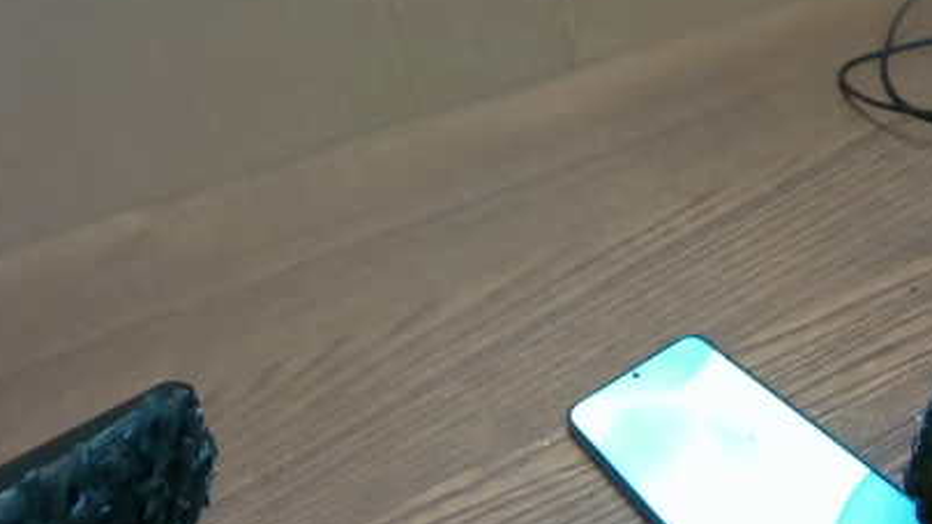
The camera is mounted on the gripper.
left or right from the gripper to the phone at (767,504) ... right
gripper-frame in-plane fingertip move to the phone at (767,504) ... right 7 cm, down 15 cm
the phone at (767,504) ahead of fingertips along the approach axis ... 11 cm
